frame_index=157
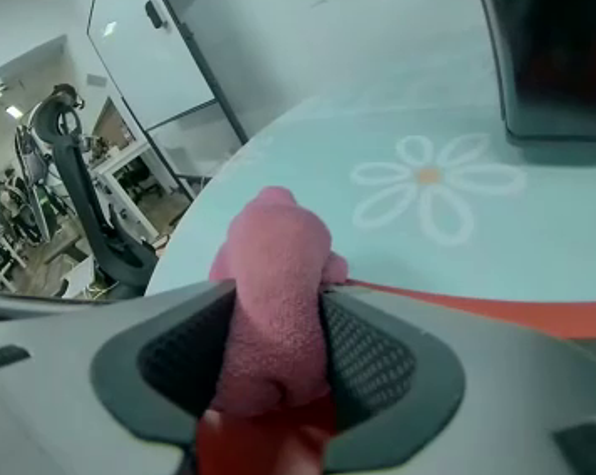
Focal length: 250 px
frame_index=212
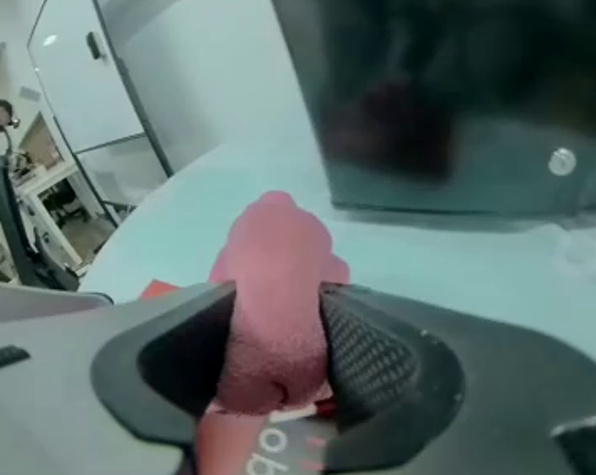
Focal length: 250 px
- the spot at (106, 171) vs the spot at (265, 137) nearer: The spot at (265, 137)
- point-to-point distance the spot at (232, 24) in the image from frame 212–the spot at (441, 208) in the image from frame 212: 36 in
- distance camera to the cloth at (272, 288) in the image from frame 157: 4 in
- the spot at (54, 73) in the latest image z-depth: 33 in
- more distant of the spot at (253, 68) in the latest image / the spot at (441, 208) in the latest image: The spot at (253, 68) in the latest image
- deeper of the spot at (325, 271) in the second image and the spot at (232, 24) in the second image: The spot at (232, 24) in the second image
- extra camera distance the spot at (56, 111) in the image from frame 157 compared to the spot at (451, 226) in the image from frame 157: 16 in
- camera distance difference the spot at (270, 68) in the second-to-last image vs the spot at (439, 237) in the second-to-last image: 29 in
